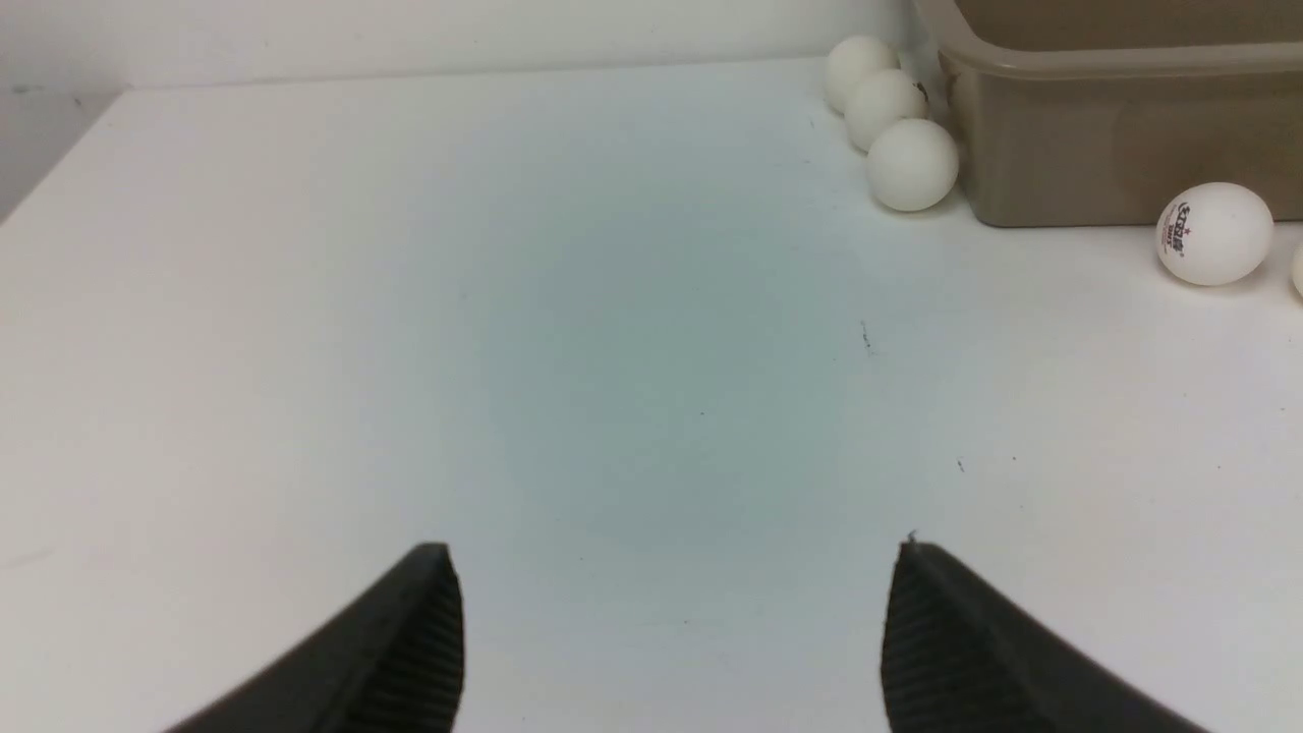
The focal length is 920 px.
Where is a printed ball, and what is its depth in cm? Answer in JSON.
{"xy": [1213, 232], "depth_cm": 36.6}
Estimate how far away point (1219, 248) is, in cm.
36.7
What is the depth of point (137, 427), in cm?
35.3
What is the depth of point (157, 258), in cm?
44.0
